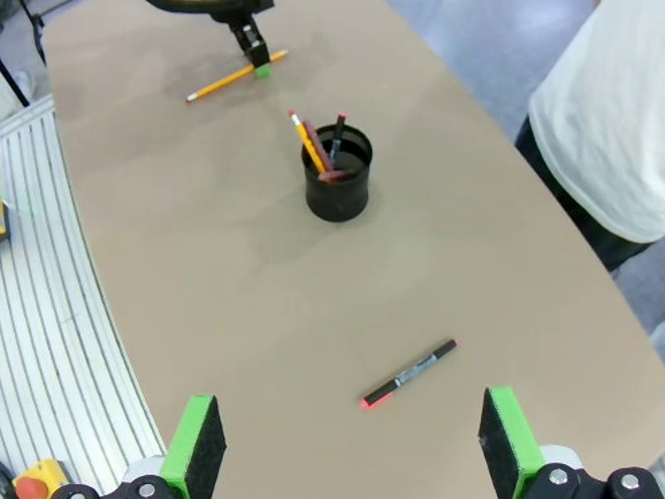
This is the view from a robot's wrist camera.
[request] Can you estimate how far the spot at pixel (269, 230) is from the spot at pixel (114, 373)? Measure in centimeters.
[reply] About 34.0 cm, straight-line.
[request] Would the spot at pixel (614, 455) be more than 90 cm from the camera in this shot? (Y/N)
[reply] N
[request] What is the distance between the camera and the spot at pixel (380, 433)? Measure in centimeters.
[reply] The depth is 52.3 cm.
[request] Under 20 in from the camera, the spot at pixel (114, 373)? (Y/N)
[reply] N
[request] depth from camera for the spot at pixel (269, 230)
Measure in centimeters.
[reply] Roughly 62.4 cm.
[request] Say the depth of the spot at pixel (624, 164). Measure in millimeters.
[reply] Somewhere near 626 mm.
